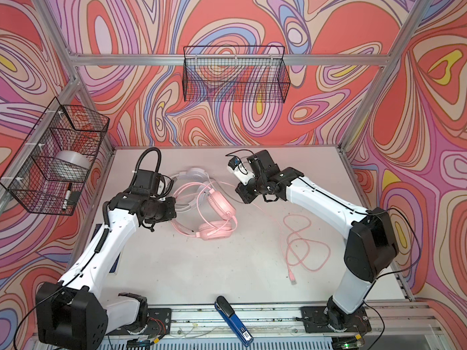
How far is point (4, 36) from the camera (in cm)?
65.6
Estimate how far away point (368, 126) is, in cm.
109.3
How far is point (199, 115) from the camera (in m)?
1.15
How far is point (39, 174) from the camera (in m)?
0.73
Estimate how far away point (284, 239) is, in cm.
93.3
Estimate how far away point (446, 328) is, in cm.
72.3
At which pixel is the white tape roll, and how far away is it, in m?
(66, 164), 0.709 m
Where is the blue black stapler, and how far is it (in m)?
(241, 331), 0.693 m
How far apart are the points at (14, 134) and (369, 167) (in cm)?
131.3
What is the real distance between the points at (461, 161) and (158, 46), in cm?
101.9
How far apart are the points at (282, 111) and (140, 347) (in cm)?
105.2
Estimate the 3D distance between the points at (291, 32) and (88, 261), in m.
0.95
